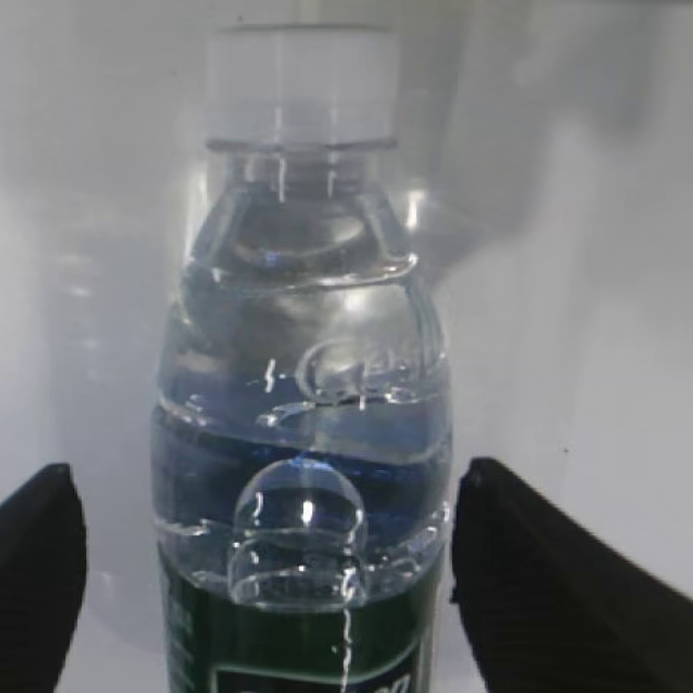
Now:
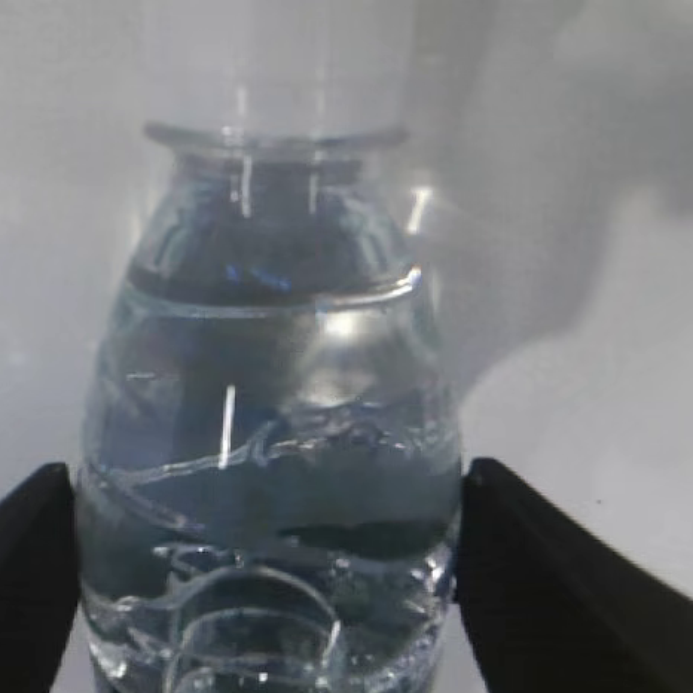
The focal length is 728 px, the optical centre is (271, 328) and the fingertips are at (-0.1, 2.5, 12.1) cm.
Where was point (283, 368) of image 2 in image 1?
[311, 335]
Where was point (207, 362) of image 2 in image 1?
[253, 332]
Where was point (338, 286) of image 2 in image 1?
[352, 266]
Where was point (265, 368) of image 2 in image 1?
[298, 335]
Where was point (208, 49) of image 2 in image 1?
[253, 79]
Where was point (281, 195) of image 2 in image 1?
[307, 188]
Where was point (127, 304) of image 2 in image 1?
[187, 287]
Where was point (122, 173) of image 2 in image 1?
[187, 178]
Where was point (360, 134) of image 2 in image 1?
[363, 140]
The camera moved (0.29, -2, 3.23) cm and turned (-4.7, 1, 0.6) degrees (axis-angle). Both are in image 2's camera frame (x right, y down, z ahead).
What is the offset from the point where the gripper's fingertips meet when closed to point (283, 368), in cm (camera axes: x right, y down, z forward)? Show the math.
Same point in image 1: (311, 335)
Lens distortion: small
Without the rotation = (311, 335) rotated by (4.7, -1, -0.6) degrees = (298, 275)
Shift in y = 275 - 368 = -93 px
Pixels from centre = 275 - 328 = -53 px
Depth = (focal length * move down - pixels from centre * move ahead) / shift = (728 * (-2) - (-53) * 3.23) / (-93) = (-1456 - (-171.19)) / (-93) = -1284.81 / (-93) = 13.8 cm
Right of the camera = (x - centre x) * depth / focal length = (283 - 271) * 13.8 / 728 = 0.2 cm
Down from the camera = (y - centre y) * depth / focal length = (368 - 328) * 13.8 / 728 = 0.8 cm
From the fingertips = (right, down, depth) - fingertips = (0.2, 0.8, 13.8) - (-0.1, 2.5, 12.1) = (0.3, -1.7, 1.7) cm
Between the fingers? no
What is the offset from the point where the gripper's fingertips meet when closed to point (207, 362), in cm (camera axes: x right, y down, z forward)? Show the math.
Same point in image 1: (253, 332)
Lens distortion: small
Without the rotation = (253, 332) rotated by (4.7, -1, -0.6) degrees = (240, 272)
Shift in y = 272 - 362 = -90 px
Pixels from centre = 272 - 328 = -56 px
Depth = (focal length * move down - pixels from centre * move ahead) / shift = (728 * (-2) - (-56) * 3.23) / (-90) = (-1456 - (-180.88)) / (-90) = -1275.12 / (-90) = 14.2 cm
Right of the camera = (x - centre x) * depth / focal length = (207 - 271) * 14.2 / 728 = -1.2 cm
Down from the camera = (y - centre y) * depth / focal length = (362 - 328) * 14.2 / 728 = 0.7 cm
From the fingertips = (right, down, depth) - fingertips = (-1.2, 0.7, 14.2) - (-0.1, 2.5, 12.1) = (-1.1, -1.8, 2.1) cm
Between the fingers? no
